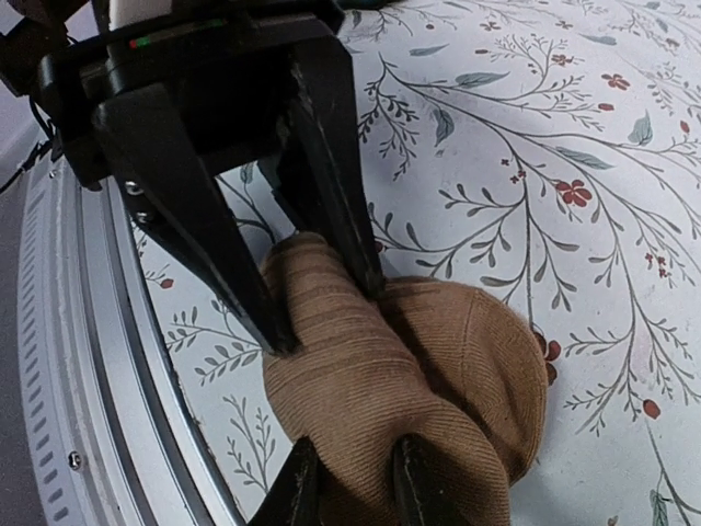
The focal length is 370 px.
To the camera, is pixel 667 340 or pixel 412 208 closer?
pixel 667 340

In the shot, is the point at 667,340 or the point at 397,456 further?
the point at 667,340

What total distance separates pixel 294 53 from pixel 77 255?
0.210 m

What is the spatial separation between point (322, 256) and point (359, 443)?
0.182 ft

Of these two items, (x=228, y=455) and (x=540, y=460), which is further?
(x=228, y=455)

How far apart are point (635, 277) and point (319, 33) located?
0.470 ft

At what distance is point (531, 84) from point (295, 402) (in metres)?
0.192

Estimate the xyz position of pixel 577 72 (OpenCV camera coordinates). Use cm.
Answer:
(13.0, -10.8, 17.0)

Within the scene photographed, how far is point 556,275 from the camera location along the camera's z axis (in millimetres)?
125

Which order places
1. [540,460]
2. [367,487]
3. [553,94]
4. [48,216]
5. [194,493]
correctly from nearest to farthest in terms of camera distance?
1. [367,487]
2. [540,460]
3. [194,493]
4. [553,94]
5. [48,216]

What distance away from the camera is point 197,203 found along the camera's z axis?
83 mm

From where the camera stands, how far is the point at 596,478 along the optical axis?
0.089 m

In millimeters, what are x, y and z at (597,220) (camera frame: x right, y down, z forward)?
(100, -16, 130)

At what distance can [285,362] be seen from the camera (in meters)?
0.095

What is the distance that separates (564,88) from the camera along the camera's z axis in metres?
0.166

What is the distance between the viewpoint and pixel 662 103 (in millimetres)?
146

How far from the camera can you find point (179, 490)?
0.122 m

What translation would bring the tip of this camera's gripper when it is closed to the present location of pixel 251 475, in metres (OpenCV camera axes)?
(-0.039, 0.027, 0.027)

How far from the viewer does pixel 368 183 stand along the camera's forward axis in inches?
6.58

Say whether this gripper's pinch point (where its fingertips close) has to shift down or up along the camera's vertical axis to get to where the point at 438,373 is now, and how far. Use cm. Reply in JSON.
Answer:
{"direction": "up", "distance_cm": 1.9}

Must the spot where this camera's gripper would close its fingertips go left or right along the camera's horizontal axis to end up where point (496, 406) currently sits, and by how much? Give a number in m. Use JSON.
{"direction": "right", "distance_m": 0.041}

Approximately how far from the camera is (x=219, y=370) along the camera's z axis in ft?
0.469

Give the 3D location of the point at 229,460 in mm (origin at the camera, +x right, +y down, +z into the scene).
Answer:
(-47, 77, 124)

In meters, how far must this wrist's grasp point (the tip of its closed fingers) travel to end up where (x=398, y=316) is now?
0.044

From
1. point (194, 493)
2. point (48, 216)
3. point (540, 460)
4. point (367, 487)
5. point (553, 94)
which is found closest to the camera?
point (367, 487)

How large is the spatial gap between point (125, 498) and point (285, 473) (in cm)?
12.0
